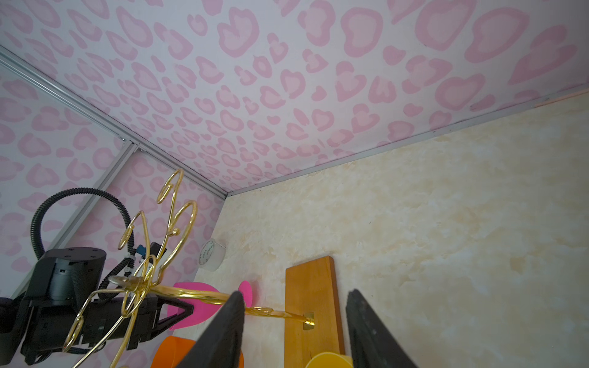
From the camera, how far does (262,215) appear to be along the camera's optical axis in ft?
2.27

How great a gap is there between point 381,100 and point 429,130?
0.14 metres

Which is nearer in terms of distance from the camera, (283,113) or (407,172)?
(407,172)

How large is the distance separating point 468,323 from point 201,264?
709mm

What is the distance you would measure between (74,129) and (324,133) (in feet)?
2.58

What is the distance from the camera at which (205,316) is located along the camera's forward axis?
440 mm

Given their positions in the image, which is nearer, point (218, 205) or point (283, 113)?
point (283, 113)

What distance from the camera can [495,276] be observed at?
0.916ft

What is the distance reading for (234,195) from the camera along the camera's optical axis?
0.89m

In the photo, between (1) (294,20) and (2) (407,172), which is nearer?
(1) (294,20)

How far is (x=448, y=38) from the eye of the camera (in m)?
0.33

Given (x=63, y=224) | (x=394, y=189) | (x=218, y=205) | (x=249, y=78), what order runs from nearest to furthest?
1. (x=394, y=189)
2. (x=249, y=78)
3. (x=63, y=224)
4. (x=218, y=205)

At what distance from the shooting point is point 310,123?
1.751 ft

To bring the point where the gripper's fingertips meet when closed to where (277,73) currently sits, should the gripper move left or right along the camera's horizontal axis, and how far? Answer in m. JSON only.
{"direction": "left", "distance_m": 0.032}

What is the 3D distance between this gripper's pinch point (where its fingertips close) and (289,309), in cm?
38.9

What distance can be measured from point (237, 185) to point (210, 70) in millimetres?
498

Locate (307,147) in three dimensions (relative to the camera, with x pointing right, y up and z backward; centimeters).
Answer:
(4.4, 10.3, -60.8)

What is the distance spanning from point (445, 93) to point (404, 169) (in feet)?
0.49

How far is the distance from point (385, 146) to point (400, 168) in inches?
3.48

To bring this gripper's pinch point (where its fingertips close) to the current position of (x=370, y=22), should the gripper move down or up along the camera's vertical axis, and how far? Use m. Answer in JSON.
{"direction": "up", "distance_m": 0.299}

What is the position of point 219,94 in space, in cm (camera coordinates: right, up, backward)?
(-18.7, 21.8, -52.7)

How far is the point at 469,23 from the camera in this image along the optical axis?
30.6cm

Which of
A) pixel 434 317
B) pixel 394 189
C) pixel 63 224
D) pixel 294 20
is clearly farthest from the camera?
pixel 63 224

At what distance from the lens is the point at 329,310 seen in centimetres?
37.8

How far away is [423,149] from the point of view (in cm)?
43.5

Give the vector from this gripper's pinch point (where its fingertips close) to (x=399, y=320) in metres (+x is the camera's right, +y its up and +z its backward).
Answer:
(0.168, -0.149, -0.228)

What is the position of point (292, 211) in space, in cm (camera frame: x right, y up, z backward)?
(0.0, -7.2, -60.7)
